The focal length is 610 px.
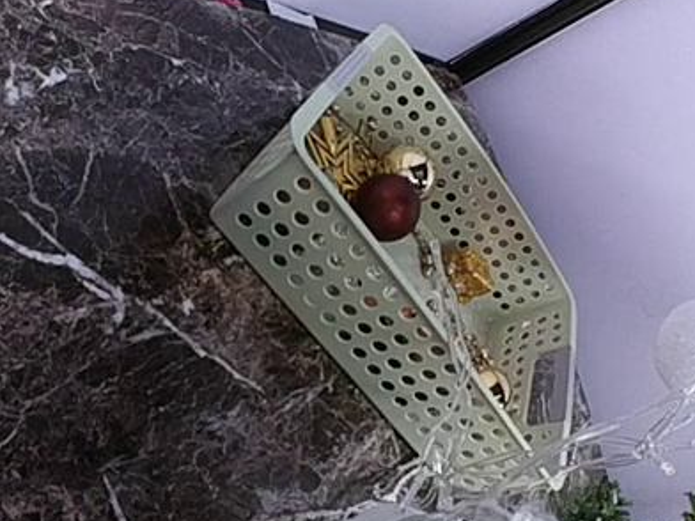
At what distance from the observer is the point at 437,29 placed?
707mm

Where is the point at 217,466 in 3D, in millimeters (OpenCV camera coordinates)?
(-62, 100, 278)

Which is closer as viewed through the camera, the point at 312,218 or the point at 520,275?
the point at 312,218

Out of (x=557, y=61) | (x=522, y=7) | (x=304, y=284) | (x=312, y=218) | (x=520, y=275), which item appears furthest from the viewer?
(x=557, y=61)

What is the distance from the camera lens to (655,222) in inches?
28.41

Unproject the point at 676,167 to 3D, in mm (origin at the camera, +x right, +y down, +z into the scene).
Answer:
(423, -121, 699)

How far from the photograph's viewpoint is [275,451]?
31.1 cm

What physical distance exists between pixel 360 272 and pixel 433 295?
7.19 inches

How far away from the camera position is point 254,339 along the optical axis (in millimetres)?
329

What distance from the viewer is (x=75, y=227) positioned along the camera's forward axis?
26.6 cm

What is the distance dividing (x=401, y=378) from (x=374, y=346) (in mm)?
28

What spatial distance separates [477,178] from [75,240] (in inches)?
12.80

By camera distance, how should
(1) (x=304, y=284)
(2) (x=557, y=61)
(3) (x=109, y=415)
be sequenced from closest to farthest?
(3) (x=109, y=415)
(1) (x=304, y=284)
(2) (x=557, y=61)

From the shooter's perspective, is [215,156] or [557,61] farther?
[557,61]

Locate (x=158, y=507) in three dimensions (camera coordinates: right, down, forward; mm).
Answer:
(-82, 110, 246)

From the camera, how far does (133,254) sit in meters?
0.287

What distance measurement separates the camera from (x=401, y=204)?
41.8 centimetres

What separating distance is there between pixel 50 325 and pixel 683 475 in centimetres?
80.2

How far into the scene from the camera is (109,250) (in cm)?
27.6

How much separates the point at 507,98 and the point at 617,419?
0.466m

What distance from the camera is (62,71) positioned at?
0.955ft

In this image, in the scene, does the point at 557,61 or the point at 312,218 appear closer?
the point at 312,218

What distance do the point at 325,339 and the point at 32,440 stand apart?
0.186m
